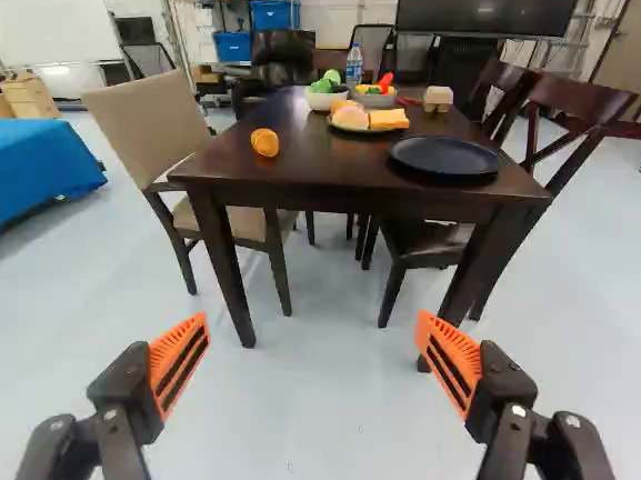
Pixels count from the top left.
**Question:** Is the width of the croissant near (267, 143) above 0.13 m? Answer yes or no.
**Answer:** no

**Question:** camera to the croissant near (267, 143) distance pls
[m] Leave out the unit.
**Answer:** 0.635

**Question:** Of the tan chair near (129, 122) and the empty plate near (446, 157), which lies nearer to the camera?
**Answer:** empty plate

